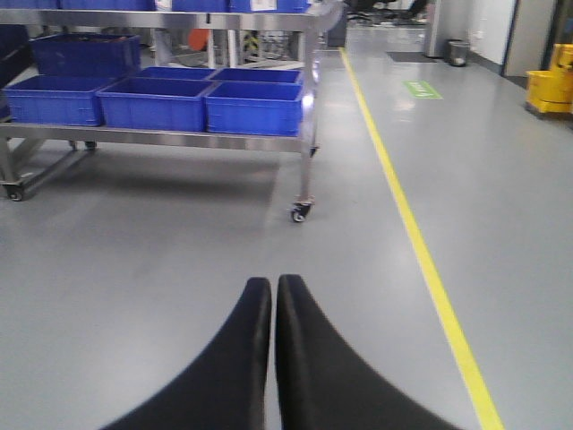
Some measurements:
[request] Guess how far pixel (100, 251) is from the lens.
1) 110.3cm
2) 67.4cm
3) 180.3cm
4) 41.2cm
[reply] 3)
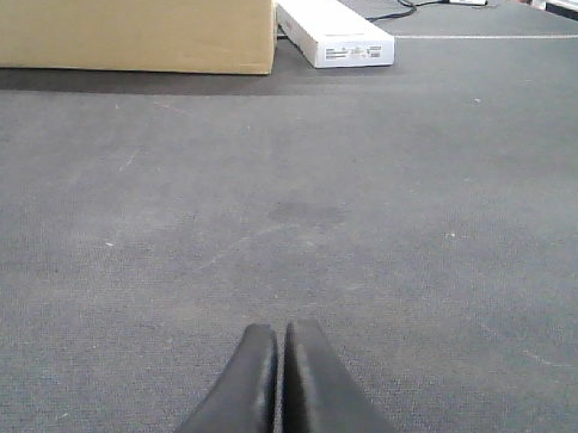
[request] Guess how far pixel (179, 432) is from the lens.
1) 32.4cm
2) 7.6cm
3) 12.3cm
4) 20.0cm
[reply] 2)
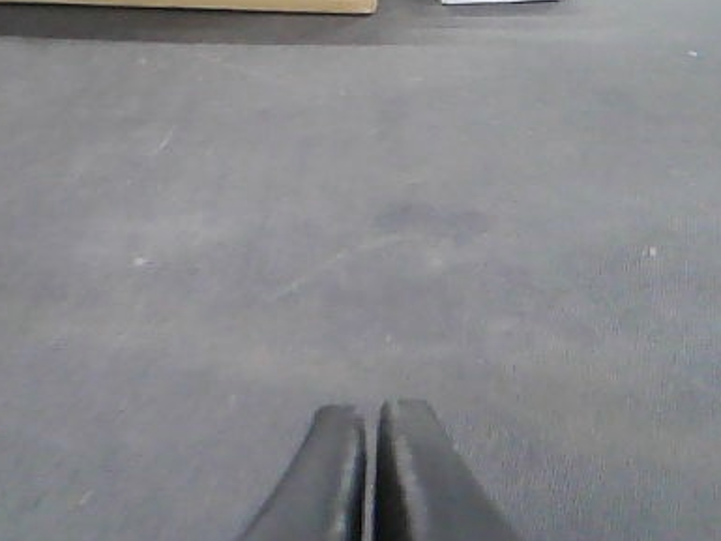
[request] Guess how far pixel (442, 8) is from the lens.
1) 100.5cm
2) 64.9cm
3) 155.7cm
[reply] 1)
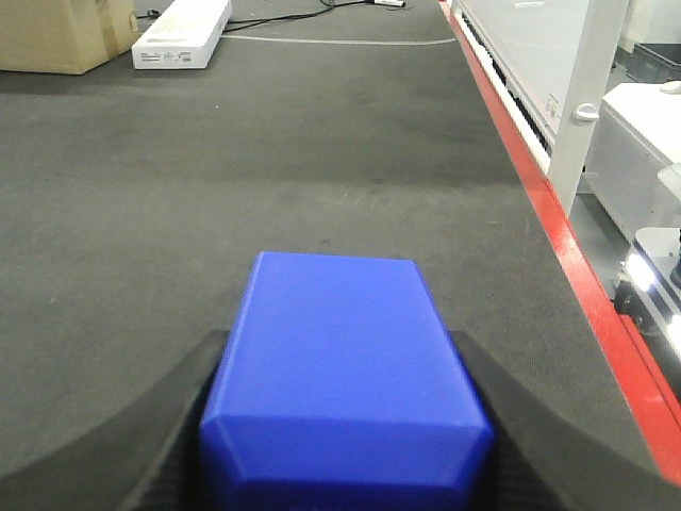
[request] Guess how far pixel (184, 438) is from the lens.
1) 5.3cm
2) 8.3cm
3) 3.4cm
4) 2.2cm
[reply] 2)
